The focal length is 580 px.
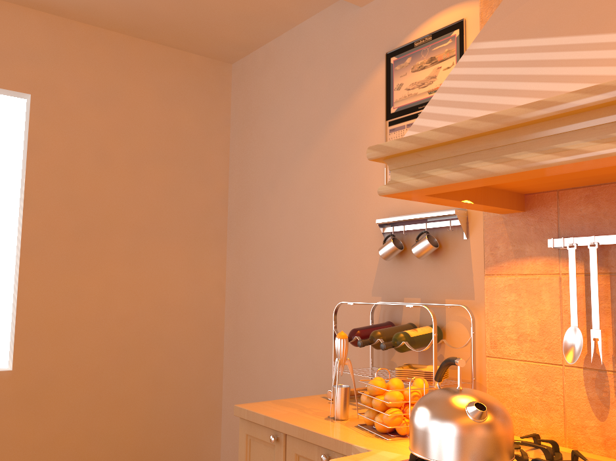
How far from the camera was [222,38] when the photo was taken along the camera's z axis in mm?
3261

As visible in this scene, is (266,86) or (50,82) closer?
(50,82)

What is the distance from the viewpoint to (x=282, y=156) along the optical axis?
311 cm

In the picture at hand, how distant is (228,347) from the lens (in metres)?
3.41

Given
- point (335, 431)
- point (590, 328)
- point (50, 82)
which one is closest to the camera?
point (590, 328)

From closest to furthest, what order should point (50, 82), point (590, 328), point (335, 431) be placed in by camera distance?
point (590, 328), point (335, 431), point (50, 82)

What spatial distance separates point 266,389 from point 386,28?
188 cm

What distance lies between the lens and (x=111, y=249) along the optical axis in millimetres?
3098

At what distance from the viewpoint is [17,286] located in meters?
2.82

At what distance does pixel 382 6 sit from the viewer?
2.57 metres

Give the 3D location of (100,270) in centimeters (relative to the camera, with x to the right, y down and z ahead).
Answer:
(-109, 21, 305)

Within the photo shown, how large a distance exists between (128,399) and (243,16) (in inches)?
82.8

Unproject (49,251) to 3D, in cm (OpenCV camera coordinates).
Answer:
(-129, 11, 291)

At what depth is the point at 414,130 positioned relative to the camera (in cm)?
150

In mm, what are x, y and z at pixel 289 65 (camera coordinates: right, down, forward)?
(-101, -886, 3123)

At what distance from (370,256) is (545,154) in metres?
1.39

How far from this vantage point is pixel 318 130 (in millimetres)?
2872

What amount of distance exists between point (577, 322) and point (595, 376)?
15 cm

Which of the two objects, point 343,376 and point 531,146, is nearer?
point 531,146

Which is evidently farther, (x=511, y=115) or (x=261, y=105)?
(x=261, y=105)

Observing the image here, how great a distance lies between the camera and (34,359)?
111 inches

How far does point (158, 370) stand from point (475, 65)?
2.45 m

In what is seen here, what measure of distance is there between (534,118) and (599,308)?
2.26 ft
